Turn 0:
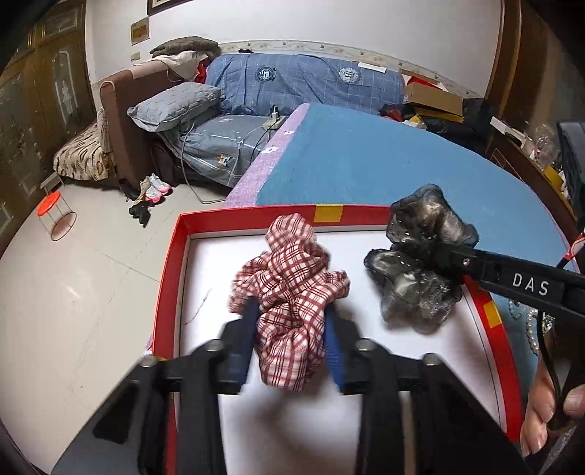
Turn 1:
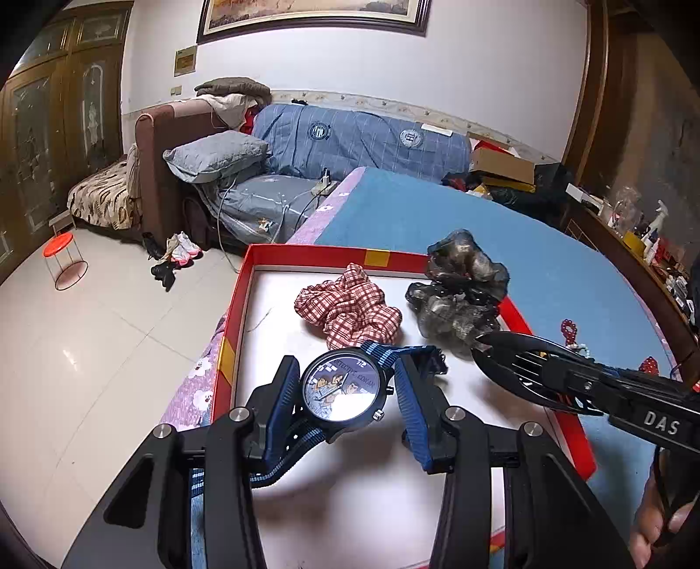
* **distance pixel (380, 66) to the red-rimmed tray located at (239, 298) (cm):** 191.5
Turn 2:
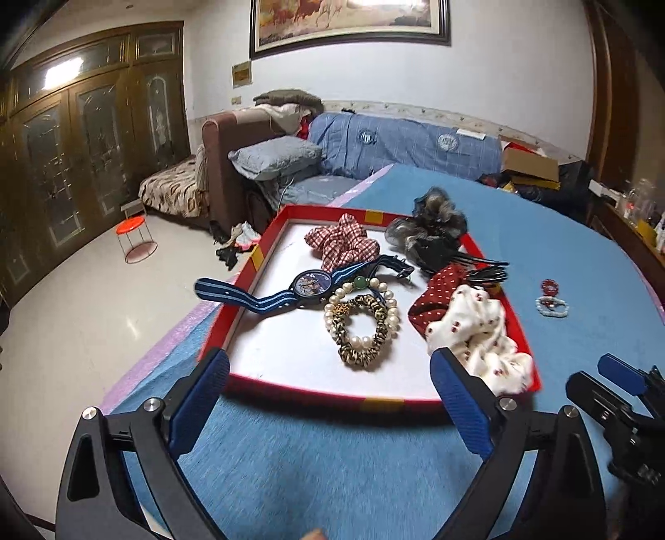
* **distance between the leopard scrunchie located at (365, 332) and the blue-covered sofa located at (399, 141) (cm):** 167.1
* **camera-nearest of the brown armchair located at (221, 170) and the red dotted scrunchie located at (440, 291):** red dotted scrunchie
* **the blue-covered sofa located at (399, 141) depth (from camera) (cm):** 150.5
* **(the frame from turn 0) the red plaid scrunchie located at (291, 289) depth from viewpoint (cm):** 11.9
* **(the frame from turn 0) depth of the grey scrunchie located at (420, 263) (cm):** 14.1
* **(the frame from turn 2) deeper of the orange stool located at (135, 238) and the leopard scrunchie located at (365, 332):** orange stool
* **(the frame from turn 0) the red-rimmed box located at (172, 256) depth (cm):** 14.1
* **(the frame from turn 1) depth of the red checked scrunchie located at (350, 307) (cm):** 19.1
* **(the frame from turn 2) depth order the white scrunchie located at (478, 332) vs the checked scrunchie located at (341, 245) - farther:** checked scrunchie
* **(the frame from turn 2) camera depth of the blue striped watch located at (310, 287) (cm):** 23.6
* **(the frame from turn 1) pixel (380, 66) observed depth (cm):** 131.9
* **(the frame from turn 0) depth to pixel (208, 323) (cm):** 13.9
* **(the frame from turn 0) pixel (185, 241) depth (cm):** 16.7
